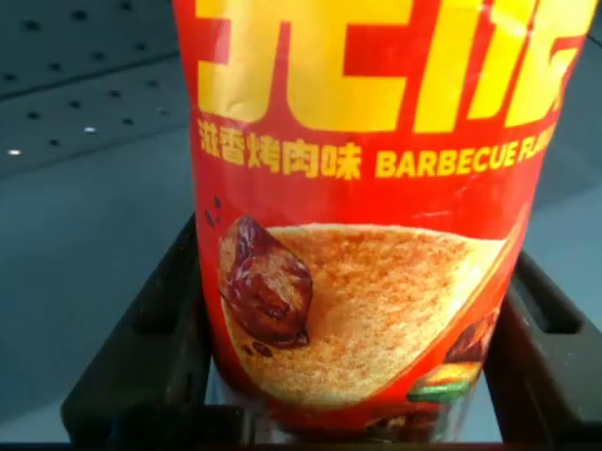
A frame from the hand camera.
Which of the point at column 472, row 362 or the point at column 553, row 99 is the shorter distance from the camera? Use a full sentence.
Looking at the point at column 472, row 362 and the point at column 553, row 99, what sits nearer the lens is the point at column 553, row 99.
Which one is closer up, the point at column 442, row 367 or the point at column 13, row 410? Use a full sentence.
Of the point at column 442, row 367 and the point at column 13, row 410, the shallower in depth is the point at column 442, row 367.
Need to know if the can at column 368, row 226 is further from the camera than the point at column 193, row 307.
no
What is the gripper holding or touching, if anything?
The gripper appears to be holding a red package with yellow lettering and a picture of food on it.
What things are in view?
A red and yellow snack package, black gripper fingers, and a grey-blue surface with small holes or dots are in view.
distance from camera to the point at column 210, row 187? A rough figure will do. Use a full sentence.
The estimated depth of the point at column 210, row 187 from the camera is 7 cm.
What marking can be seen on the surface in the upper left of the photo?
It has rows of small round holes or dots.
